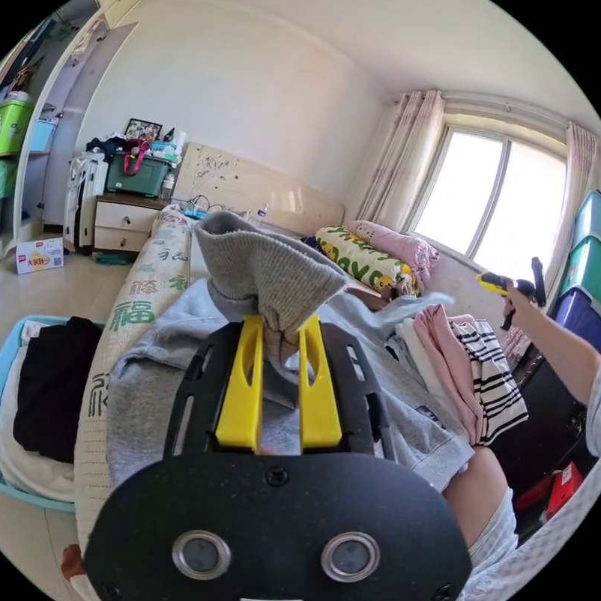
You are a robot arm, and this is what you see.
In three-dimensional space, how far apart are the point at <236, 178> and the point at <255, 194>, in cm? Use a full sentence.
The real-world distance between the point at <236, 178> and the point at <255, 194> is approximately 27.3 cm.

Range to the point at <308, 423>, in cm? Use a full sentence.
The camera sees the point at <308, 423> at a depth of 6.3 cm.

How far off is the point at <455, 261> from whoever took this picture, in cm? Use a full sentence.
The point at <455, 261> sits 161.7 cm from the camera.

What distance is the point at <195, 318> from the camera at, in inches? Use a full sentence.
Measured from the camera, the point at <195, 318> is 15.2 in away.

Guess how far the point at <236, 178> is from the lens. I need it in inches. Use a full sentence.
In this image, the depth of the point at <236, 178> is roughly 74.7 in.

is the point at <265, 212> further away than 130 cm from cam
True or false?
true

